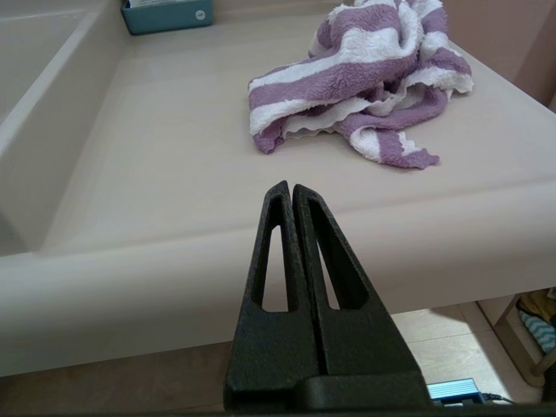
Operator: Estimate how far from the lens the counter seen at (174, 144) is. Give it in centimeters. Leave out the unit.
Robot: 28.9
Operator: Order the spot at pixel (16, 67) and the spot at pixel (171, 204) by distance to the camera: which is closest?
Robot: spot at pixel (171, 204)
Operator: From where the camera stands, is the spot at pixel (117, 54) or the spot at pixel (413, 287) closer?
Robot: spot at pixel (413, 287)
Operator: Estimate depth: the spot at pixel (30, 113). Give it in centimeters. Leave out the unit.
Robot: 24.3
